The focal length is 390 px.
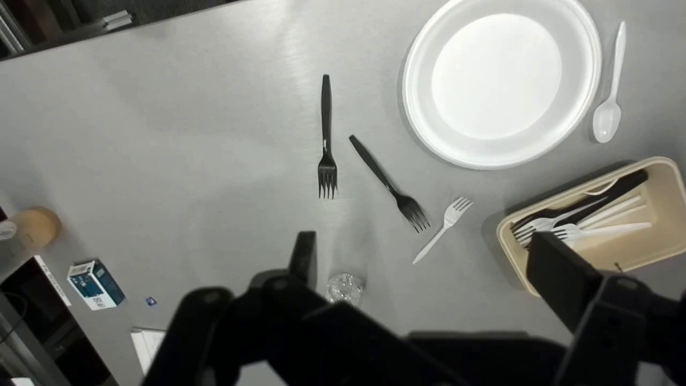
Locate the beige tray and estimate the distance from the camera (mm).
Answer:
[662, 207], 524 mm

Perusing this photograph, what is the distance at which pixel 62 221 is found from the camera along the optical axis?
0.703 metres

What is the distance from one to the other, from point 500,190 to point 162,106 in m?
0.503

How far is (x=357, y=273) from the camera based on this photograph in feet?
2.176

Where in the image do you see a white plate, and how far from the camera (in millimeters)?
(499,80), 490 millimeters

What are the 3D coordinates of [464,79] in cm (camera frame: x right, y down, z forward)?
(15.1, -14.5, 49.6)

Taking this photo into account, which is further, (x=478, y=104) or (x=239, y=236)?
(x=239, y=236)

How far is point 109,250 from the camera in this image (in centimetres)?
72.0

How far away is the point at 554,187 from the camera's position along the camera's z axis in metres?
0.549

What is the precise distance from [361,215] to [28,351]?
798mm

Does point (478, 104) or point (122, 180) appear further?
point (122, 180)

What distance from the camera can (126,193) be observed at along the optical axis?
25.75 inches

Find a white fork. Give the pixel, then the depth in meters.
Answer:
[445, 228], 0.597 meters

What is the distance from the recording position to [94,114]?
596 mm

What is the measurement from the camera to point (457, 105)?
511 mm

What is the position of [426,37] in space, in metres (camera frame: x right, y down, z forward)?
(0.098, -0.187, 0.467)

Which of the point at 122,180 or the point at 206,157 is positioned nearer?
the point at 206,157

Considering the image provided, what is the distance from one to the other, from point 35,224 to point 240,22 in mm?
501

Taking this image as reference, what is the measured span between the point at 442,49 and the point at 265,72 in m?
0.233

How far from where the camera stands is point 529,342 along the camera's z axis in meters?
0.094
